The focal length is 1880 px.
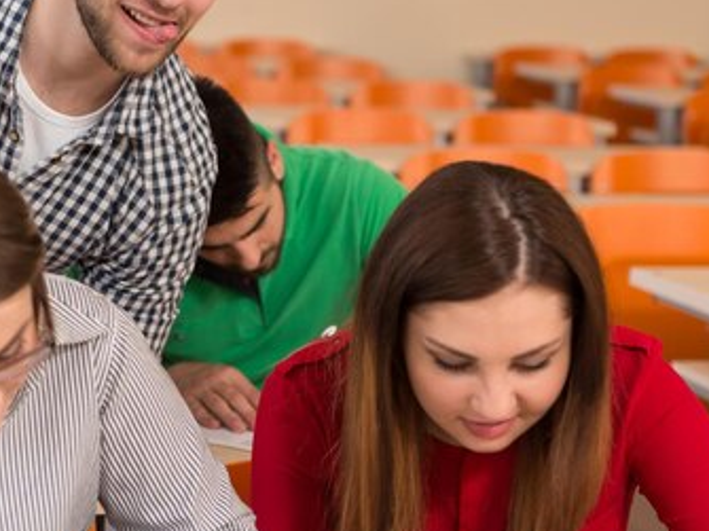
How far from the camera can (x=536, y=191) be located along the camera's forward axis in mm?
1888

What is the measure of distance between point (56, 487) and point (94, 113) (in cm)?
76

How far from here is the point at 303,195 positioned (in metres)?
3.08

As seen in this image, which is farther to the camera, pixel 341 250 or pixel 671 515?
pixel 341 250

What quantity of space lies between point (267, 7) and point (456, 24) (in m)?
1.04

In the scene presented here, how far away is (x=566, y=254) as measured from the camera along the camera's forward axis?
185 cm

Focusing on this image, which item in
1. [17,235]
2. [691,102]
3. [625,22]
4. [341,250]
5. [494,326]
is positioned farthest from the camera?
[625,22]

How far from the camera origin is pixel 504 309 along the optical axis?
71.8 inches

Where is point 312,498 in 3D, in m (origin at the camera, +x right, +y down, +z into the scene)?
(-0.04, 0.25, 1.99)

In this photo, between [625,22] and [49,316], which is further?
[625,22]

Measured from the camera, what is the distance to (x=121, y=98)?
235cm

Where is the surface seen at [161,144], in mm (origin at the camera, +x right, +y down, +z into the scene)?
(-246, -155, 2393)

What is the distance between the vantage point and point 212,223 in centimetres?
271

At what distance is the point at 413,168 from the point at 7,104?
2343 mm

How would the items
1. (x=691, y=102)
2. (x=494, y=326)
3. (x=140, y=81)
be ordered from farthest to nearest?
(x=691, y=102), (x=140, y=81), (x=494, y=326)

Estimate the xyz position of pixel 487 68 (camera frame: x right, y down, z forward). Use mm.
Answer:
(706, -1044, 10011)

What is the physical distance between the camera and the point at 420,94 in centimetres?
747

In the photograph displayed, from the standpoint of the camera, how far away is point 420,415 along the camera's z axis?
1.94 meters

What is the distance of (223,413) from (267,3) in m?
7.13

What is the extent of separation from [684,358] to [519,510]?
2059mm

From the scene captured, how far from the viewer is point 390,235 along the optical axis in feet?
6.17

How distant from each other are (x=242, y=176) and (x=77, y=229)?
0.36m

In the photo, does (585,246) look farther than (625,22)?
No
